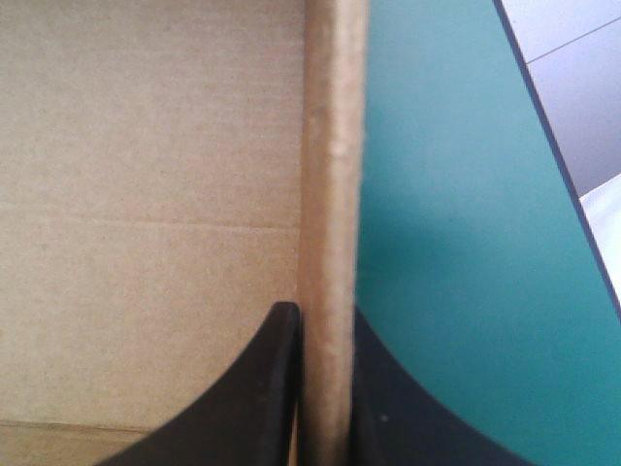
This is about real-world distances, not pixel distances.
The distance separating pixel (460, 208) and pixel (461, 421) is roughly 102 millimetres.
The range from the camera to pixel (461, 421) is 72 millimetres.
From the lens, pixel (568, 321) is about 168 millimetres away.
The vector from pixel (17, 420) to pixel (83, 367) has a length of 35 millimetres.
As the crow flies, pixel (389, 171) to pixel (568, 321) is 82 millimetres.
